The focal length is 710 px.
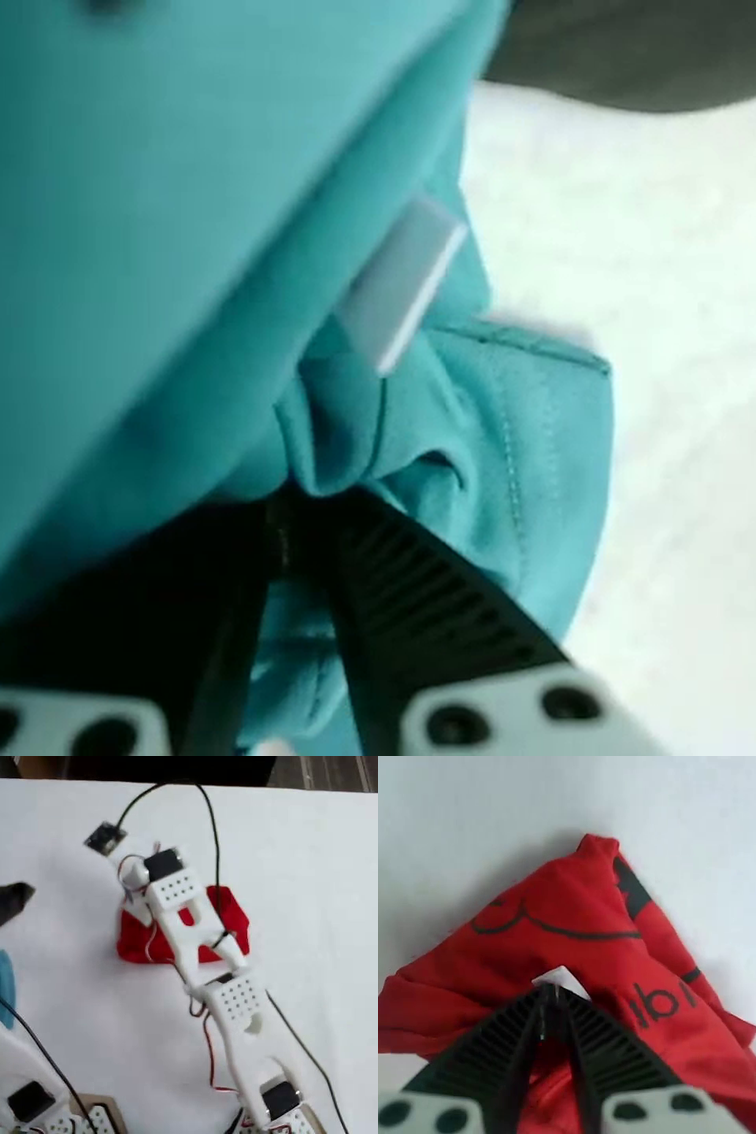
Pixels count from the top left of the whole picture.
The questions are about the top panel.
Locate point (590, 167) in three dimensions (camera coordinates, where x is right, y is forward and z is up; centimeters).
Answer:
(2.4, 8.2, 2.4)

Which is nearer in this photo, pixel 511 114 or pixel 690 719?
pixel 511 114

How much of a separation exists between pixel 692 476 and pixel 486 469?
34mm

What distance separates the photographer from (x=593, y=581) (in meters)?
0.117

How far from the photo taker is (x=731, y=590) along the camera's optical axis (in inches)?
4.75

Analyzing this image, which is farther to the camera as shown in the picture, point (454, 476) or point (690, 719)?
point (690, 719)

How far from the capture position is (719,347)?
0.313ft

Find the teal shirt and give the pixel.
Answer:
(125, 239)

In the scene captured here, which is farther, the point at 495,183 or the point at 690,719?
the point at 690,719

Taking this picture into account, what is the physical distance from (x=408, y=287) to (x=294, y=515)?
0.063 meters

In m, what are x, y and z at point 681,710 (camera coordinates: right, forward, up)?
(0.057, 0.136, -0.062)

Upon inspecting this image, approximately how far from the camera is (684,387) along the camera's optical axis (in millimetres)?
98

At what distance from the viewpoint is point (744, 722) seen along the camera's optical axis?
140 millimetres

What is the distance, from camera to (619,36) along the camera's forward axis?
7.2 centimetres

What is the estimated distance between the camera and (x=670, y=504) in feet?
0.359

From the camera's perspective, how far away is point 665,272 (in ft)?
0.293
